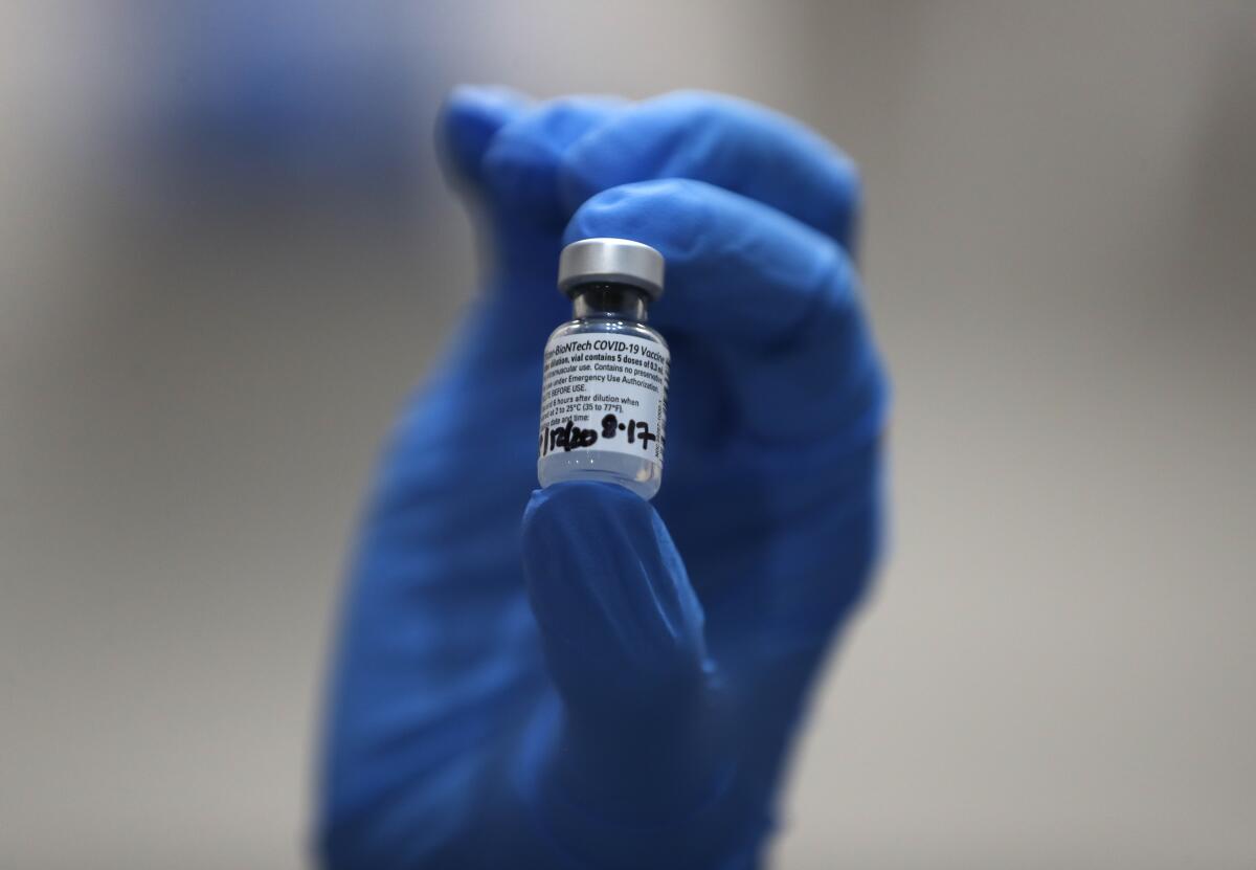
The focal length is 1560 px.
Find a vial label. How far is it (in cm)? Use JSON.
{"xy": [604, 395], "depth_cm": 20.7}
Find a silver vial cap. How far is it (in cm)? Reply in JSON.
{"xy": [610, 265], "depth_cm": 21.4}
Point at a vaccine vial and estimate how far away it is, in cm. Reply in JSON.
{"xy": [607, 370], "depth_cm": 20.7}
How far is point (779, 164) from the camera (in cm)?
30.3
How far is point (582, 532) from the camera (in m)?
0.23
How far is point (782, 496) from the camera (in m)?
0.32
